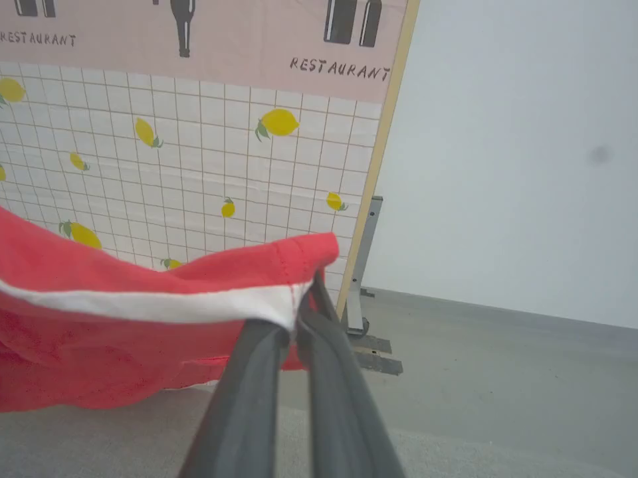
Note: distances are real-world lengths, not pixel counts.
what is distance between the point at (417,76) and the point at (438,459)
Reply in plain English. It's about 65.5 cm.
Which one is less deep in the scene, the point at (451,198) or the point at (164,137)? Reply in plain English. The point at (164,137) is in front.
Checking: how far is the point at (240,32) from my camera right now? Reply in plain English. That's 55.4 cm.
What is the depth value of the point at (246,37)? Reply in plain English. The depth is 55.7 cm.
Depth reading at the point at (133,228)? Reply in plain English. About 76.4 cm from the camera.
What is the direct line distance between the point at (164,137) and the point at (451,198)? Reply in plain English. roughly 66.3 cm
